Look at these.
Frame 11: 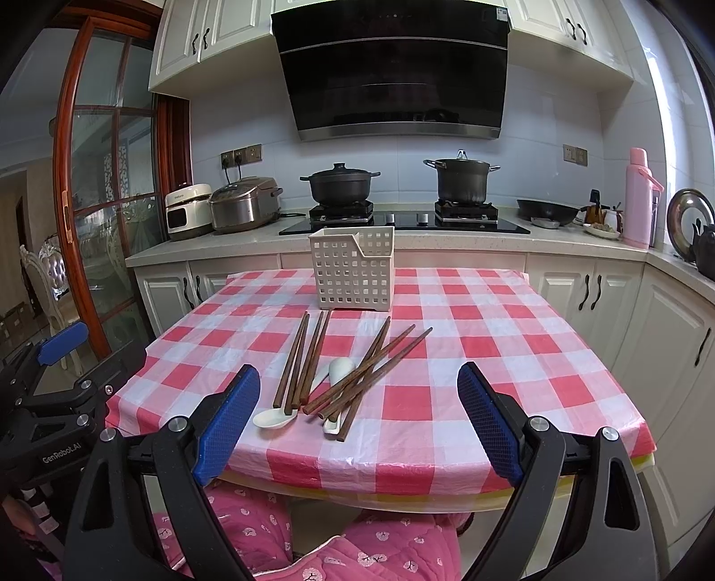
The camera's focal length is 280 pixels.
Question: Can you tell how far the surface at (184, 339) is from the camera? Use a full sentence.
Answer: The surface at (184, 339) has a depth from the camera of 45.4 cm.

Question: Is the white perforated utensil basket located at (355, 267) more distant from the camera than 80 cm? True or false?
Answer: False

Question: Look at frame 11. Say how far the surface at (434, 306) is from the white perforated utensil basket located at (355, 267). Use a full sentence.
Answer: The surface at (434, 306) and the white perforated utensil basket located at (355, 267) are 17.2 cm apart.

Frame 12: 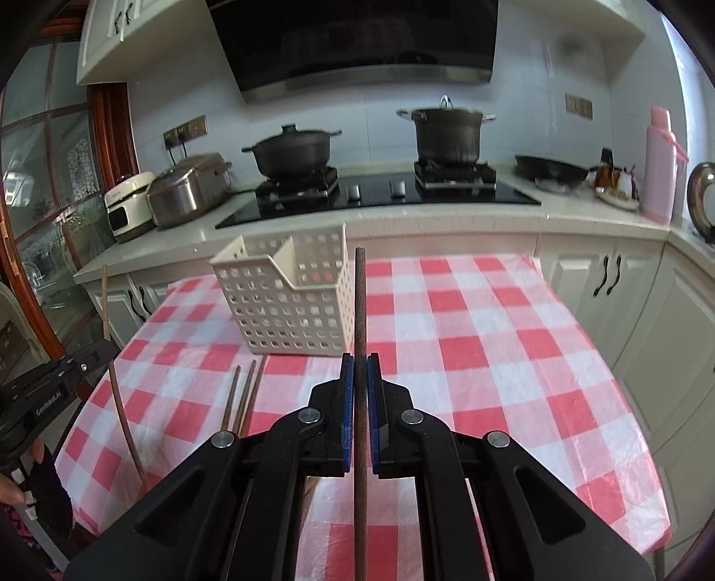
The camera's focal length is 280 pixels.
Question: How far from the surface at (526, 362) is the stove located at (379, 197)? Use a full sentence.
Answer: distance from the stove located at (379, 197) to the surface at (526, 362) is roughly 47.9 cm

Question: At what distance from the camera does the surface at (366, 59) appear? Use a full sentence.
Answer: From the viewpoint of this photo, the surface at (366, 59) is 66.2 cm away.

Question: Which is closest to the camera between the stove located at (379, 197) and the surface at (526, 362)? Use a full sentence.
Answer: Between the stove located at (379, 197) and the surface at (526, 362), the one that comes first in depth is the surface at (526, 362).

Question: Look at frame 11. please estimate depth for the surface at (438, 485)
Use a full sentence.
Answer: The distance between the lens and the surface at (438, 485) is 21.8 cm.

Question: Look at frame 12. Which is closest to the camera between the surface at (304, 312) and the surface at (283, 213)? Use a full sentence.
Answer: Of the surface at (304, 312) and the surface at (283, 213), the one in front from the camera's view is the surface at (304, 312).

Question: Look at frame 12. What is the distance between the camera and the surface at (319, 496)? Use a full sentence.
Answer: The surface at (319, 496) has a depth from the camera of 19.5 cm.

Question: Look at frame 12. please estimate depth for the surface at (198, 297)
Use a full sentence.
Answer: The z-distance from the camera to the surface at (198, 297) is 52.3 cm.

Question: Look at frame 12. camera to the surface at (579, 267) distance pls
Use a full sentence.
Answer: Looking through the camera, the surface at (579, 267) is about 54.6 cm away.

